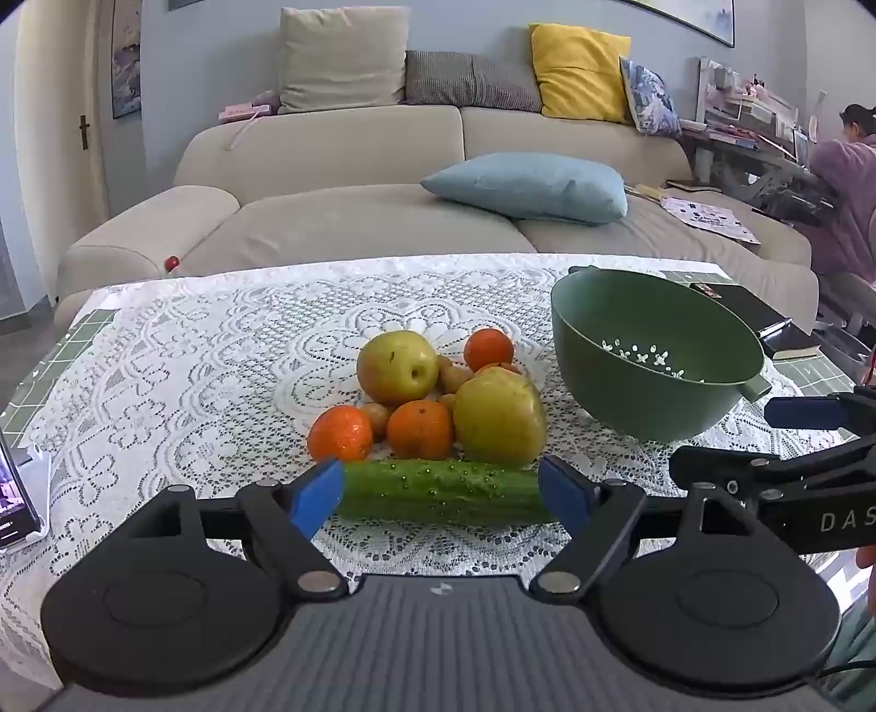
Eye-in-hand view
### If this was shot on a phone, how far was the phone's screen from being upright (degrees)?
34

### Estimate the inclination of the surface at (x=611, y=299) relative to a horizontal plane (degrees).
70

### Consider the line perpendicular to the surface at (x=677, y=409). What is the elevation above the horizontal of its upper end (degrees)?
12

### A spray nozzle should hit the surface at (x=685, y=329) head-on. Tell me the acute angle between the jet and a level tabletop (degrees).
15

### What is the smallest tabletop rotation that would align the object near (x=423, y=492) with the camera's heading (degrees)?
87

